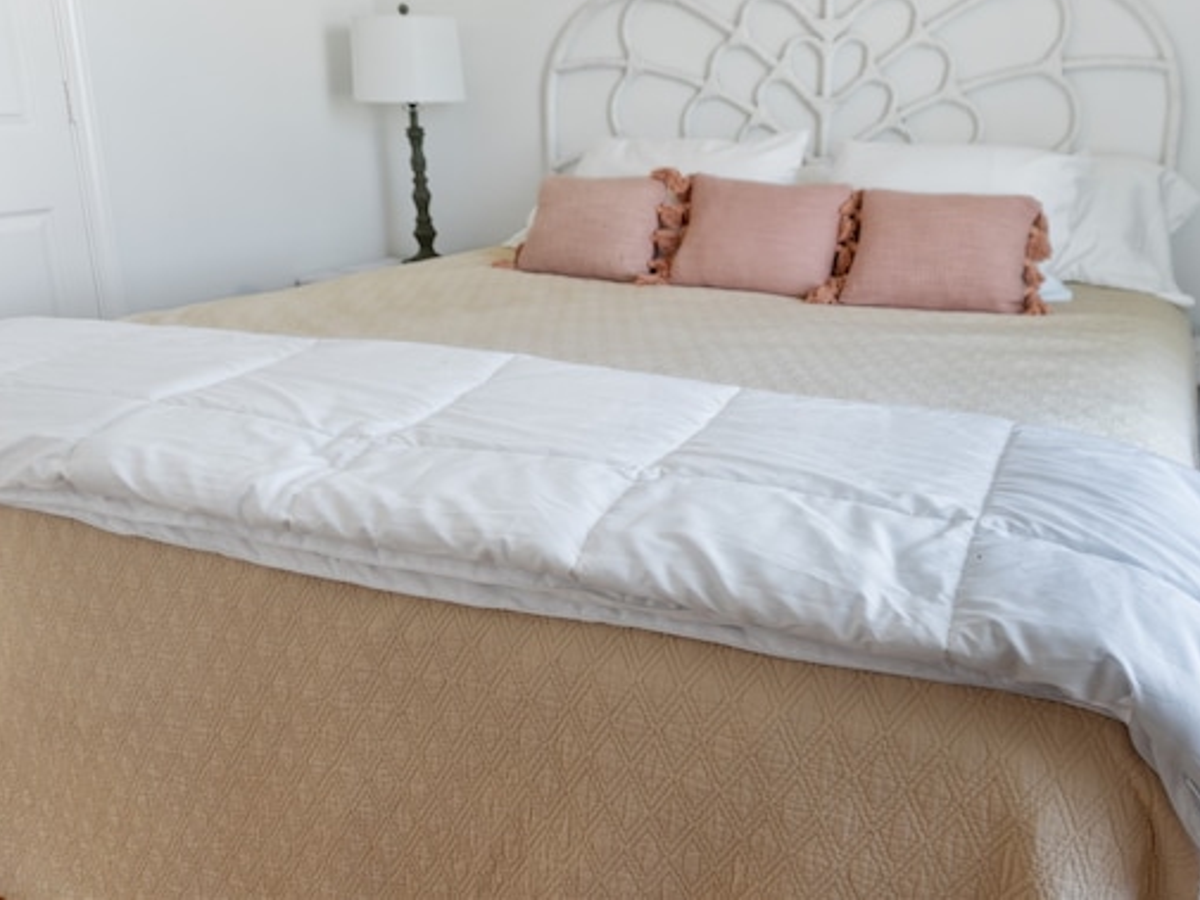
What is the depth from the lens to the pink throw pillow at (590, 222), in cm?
253.1
